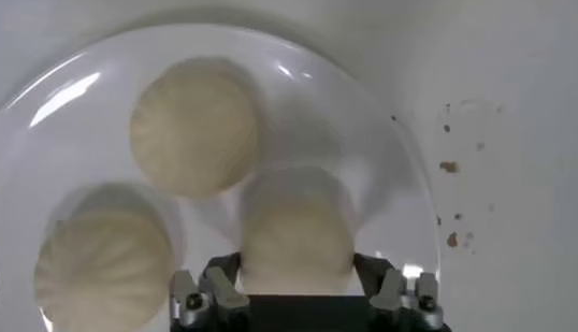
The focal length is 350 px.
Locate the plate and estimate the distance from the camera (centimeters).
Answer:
(31, 109), 20.8 centimeters

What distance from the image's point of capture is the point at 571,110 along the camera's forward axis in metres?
0.278

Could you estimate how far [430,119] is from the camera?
0.265m

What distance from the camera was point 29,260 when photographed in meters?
0.218

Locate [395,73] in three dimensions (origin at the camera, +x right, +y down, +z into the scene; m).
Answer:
(0.078, -0.067, 0.261)

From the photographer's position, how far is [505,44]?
27.2 cm

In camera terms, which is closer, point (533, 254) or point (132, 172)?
point (132, 172)

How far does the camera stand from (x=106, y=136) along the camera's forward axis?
0.223 m

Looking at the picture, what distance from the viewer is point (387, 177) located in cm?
24.9

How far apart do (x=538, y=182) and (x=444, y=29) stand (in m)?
0.139

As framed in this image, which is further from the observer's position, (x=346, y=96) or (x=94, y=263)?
(x=346, y=96)

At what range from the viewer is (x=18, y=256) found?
215 millimetres

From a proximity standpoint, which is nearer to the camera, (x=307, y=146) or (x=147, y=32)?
(x=147, y=32)

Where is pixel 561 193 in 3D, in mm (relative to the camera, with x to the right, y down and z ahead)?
(213, 22, 276)

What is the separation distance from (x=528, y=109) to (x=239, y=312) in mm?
264

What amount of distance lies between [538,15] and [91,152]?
0.339 meters

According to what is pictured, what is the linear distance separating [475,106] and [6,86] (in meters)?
0.329

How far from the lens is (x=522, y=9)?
0.273m
